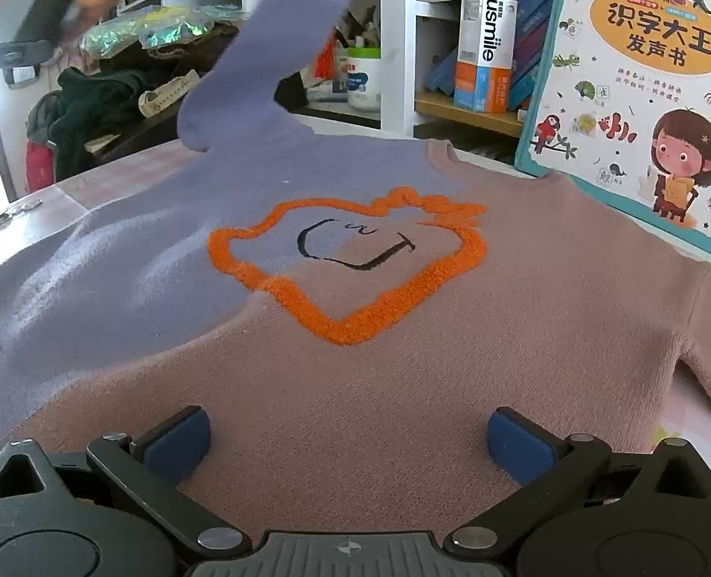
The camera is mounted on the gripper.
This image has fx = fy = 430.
[INFO] sensor-to-pink checked cloth at (709, 434) distance (metres): 0.141
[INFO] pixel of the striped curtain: No striped curtain in view
[INFO] range the point at (35, 289) to the point at (303, 458) (metres): 0.199
